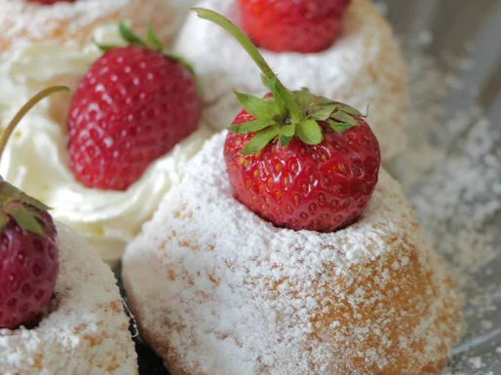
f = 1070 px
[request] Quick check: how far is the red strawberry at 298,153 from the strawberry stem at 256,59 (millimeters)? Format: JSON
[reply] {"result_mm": 18}
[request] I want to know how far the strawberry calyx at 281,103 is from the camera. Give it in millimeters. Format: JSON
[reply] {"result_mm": 189}
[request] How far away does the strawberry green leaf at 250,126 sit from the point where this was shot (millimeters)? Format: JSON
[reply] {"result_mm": 190}
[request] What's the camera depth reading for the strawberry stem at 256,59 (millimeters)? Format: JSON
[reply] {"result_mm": 188}
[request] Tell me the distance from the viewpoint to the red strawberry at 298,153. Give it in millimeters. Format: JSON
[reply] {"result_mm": 187}
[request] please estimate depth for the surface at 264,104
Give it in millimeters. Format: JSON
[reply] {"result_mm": 191}
